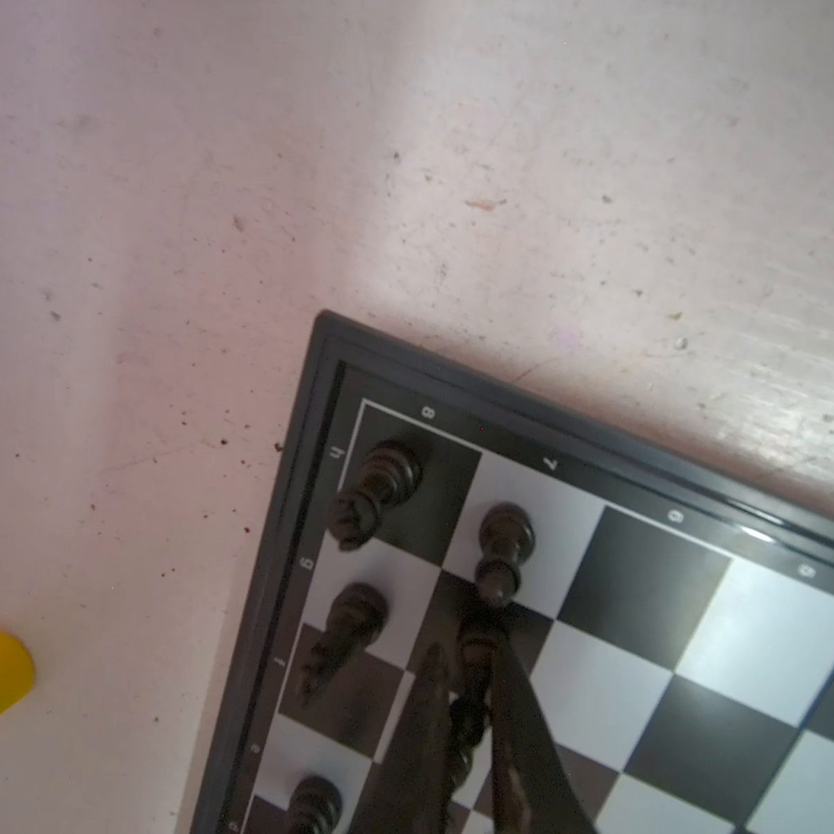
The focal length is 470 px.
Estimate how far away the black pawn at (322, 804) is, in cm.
12.4
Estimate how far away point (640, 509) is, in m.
0.095
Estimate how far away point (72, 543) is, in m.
0.147
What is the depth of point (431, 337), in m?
0.116
